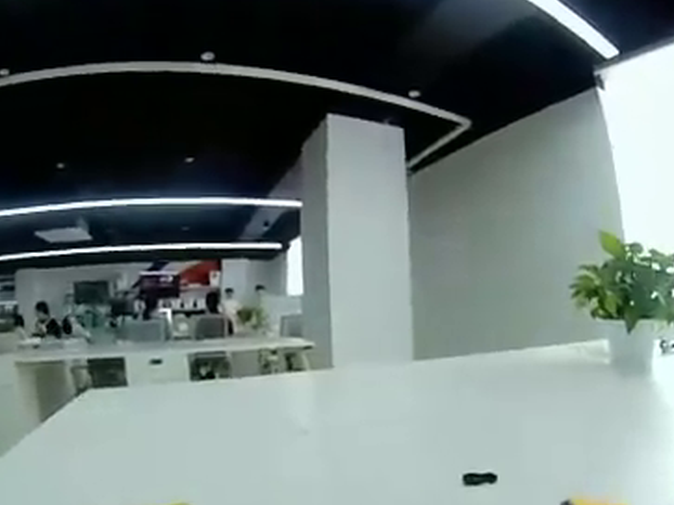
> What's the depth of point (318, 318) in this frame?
325.5 centimetres
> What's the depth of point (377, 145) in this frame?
333.6 centimetres
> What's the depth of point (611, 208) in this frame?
213.0 centimetres
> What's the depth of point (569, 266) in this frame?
242.4 centimetres
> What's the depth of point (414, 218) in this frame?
420.3 centimetres
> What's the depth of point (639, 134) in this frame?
198.5 centimetres
